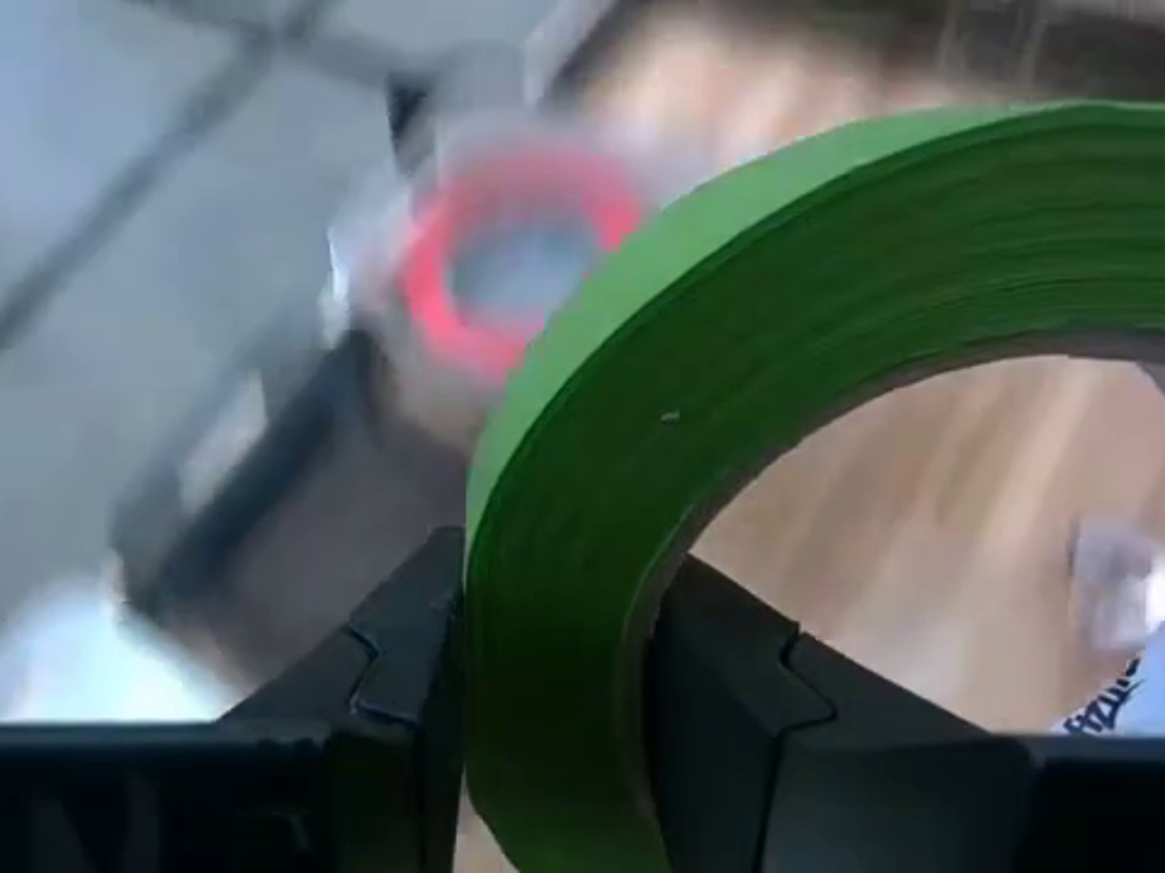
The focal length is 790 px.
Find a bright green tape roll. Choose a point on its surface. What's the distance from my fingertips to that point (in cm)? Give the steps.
Where the fingertips would meet: at (544, 581), depth ≈ 11.0 cm
Bright green tape roll: at (947, 238), depth ≈ 6.7 cm
Ahead = object depth - fingertip depth = 6.7 - 11.0 = -4.3 cm
Right of the fingertips ≈ 3.1 cm
Down from the fingertips ≈ -3.7 cm
Straight-line distance = √(ahead² + right² + down²) = √((-4.3)² + 3.1² + (-3.7)²) = 6.5 cm
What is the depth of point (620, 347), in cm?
7.1
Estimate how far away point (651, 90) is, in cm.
49.5
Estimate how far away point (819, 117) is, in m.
0.464
